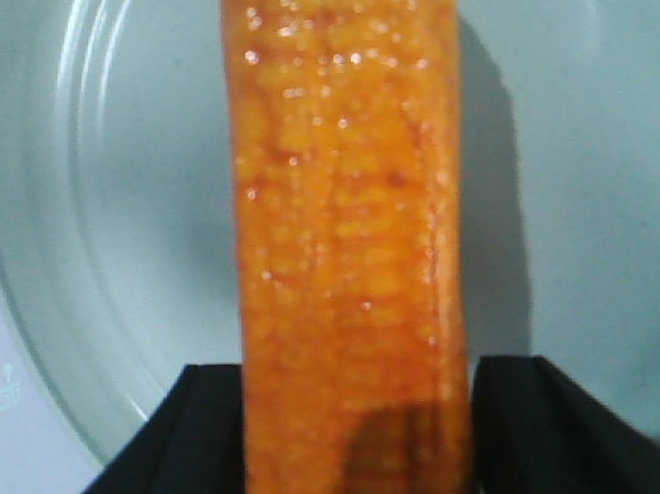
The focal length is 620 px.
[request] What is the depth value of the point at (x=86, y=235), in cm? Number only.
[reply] 17.0
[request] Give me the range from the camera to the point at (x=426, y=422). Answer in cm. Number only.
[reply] 9.1
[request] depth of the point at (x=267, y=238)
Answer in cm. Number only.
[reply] 9.0
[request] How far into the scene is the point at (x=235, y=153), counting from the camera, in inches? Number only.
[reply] 3.7
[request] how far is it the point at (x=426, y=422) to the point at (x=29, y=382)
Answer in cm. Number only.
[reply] 16.7
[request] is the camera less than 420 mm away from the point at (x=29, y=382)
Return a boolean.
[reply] true
